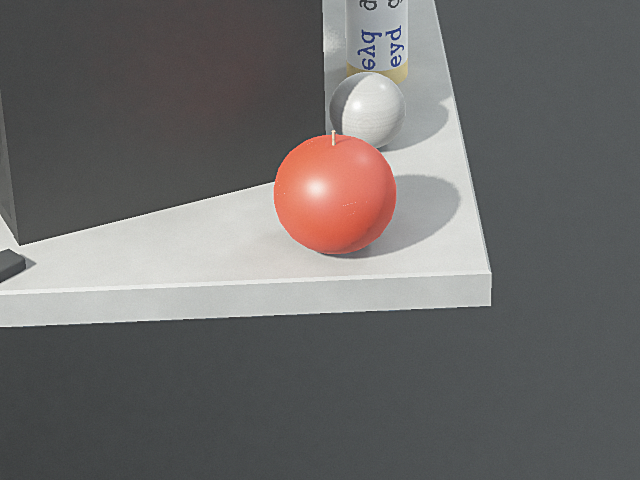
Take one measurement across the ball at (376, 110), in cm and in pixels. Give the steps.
Actual size: about 5.6 cm
Opposite edges: (332, 95), (404, 120)
Size in the image = sqrt((404 - 332)^2 + (120 - 95)^2) = 76 px
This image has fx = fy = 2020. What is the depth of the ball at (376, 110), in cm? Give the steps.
Depth = focal length * actual size / size in the image = 2020 * 5.6 / 76 = 148.8 cm
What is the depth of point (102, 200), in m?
1.403
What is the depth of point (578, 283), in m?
2.466
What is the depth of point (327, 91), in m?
1.574
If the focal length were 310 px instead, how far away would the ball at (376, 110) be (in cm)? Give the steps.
Depth = focal length * actual size / size in the image = 310 * 5.6 / 76 = 22.8 cm
